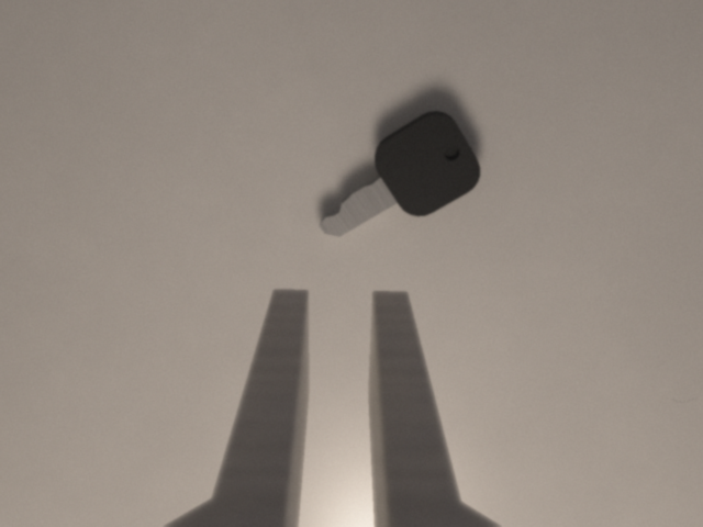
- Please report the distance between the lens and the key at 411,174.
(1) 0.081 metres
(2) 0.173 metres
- 2
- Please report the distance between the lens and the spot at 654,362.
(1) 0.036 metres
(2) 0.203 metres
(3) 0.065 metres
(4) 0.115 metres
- 2
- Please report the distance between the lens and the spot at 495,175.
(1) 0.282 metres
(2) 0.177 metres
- 2
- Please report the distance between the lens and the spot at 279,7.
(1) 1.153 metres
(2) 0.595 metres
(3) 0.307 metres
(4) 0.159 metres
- 4
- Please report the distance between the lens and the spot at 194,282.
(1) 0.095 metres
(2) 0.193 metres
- 2
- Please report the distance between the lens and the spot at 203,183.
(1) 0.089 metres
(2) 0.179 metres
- 2
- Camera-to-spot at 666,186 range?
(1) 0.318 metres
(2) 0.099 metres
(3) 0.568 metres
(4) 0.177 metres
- 4
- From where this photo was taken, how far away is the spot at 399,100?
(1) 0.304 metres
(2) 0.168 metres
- 2
